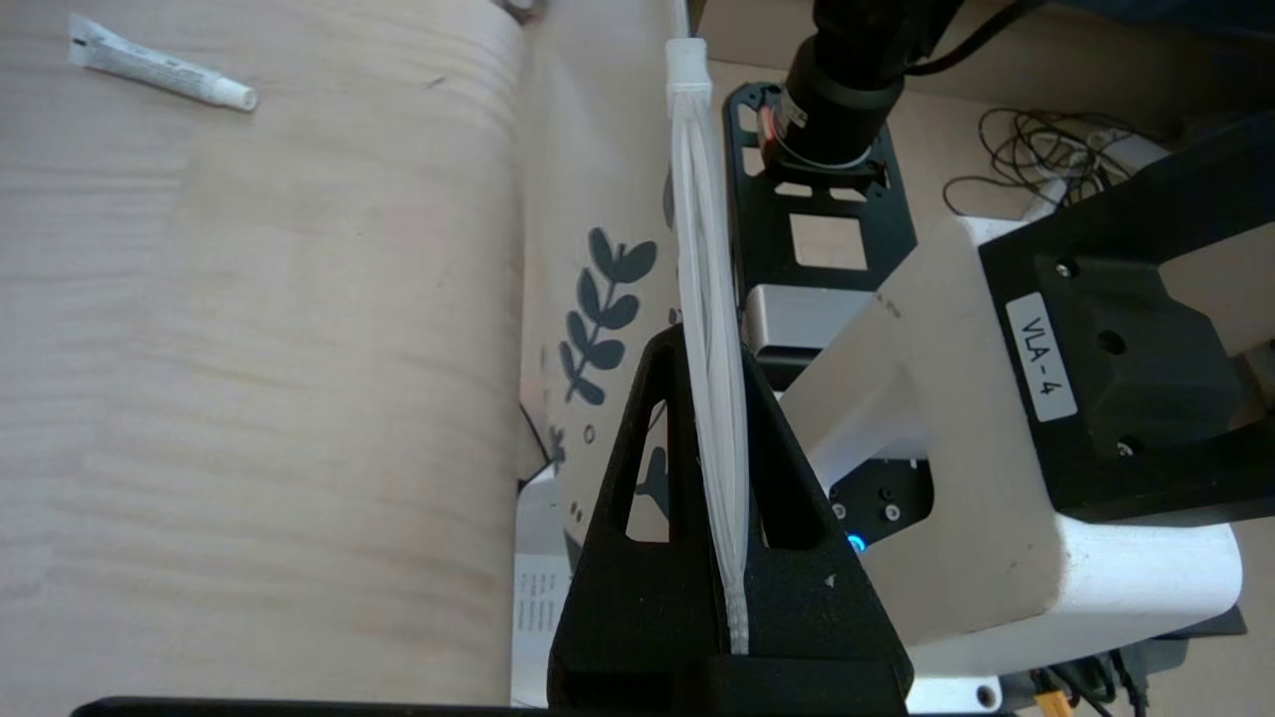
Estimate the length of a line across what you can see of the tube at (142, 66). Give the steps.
Physical size ≈ 8.8 cm
Endpoints: (68, 36), (250, 111)
Size in pixels = √((250 − 68)² + (111 − 36)²) = 197 px
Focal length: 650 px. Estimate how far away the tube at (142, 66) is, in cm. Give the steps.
Distance from the camera = focal length × physical size ÷ size in pixels = 650 × 8.8 ÷ 197 = 29.0 cm
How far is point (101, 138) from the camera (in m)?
0.262
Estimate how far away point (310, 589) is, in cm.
19.9
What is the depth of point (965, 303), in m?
0.220
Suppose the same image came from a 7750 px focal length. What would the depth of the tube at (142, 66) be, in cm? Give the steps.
Distance from the camera = focal length × physical size ÷ size in pixels = 7750 × 8.8 ÷ 197 = 346.2 cm
